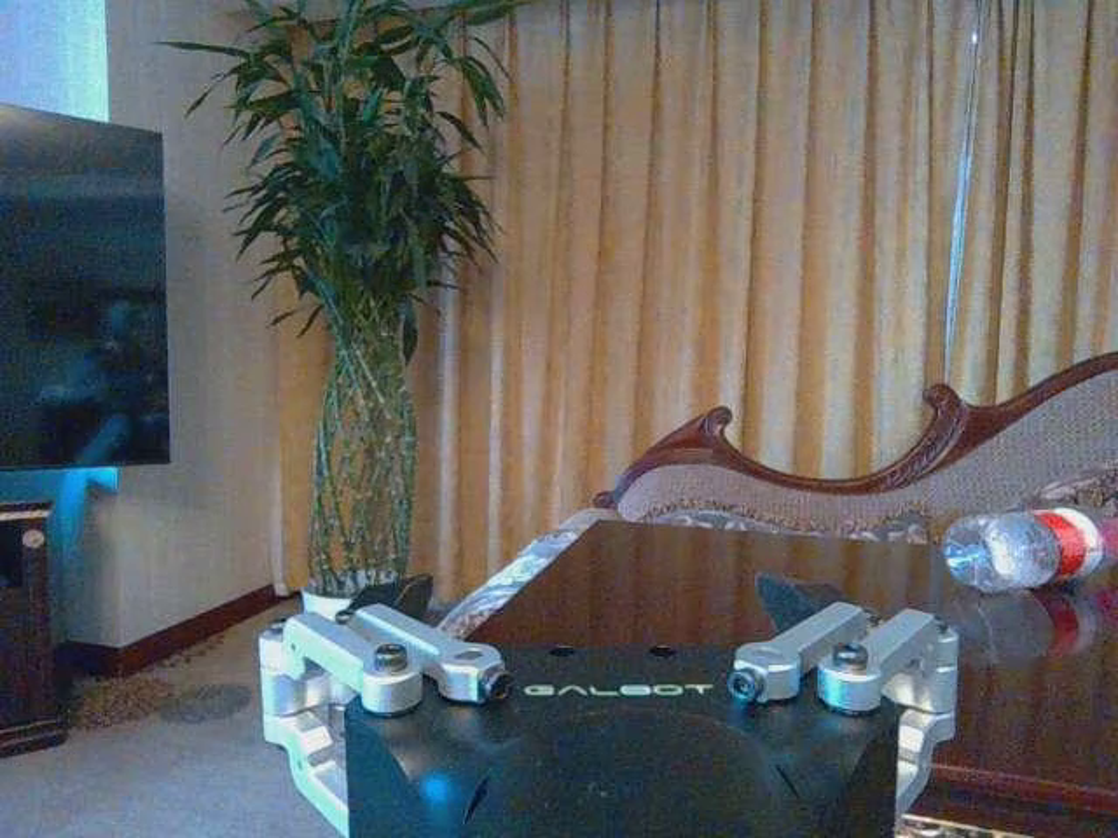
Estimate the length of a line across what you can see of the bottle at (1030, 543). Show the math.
Physical size ≈ 6.1 cm
Edge pixels: (1027, 510), (1034, 585)
Apparent size = √((1034 − 1027)² + (585 − 510)²) = 75 px
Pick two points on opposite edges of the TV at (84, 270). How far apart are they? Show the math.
Physical size ≈ 93.3 cm
Edge pixels: (84, 119), (84, 465)
Apparent size = 465 − 119 = 346 px
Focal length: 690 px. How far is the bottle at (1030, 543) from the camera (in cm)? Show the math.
Depth = focal length × physical size ÷ apparent size = 690 × 6.1 ÷ 75 = 56.1 cm
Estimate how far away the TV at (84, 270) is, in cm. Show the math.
Depth = focal length × physical size ÷ apparent size = 690 × 93.3 ÷ 346 = 186.1 cm
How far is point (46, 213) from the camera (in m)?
1.79
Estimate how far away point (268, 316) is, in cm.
270.9
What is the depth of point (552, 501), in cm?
261.7
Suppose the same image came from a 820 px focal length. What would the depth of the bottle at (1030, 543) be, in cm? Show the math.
Depth = focal length × physical size ÷ apparent size = 820 × 6.1 ÷ 75 = 66.7 cm
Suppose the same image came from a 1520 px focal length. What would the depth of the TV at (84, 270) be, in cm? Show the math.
Depth = focal length × physical size ÷ apparent size = 1520 × 93.3 ÷ 346 = 409.9 cm
